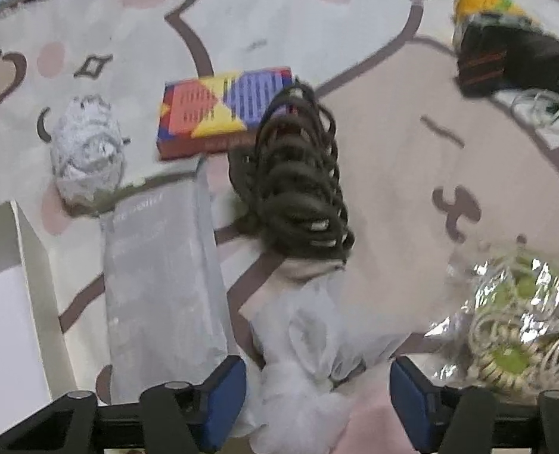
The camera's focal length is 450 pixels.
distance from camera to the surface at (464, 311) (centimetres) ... 20.4
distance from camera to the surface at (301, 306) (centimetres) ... 17.9
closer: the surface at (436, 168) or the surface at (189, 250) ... surface at (189, 250)
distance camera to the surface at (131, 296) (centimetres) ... 20.4
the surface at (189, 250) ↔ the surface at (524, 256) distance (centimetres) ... 16.9
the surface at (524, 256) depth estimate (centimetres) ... 20.6
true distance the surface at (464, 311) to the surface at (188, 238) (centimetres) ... 14.1
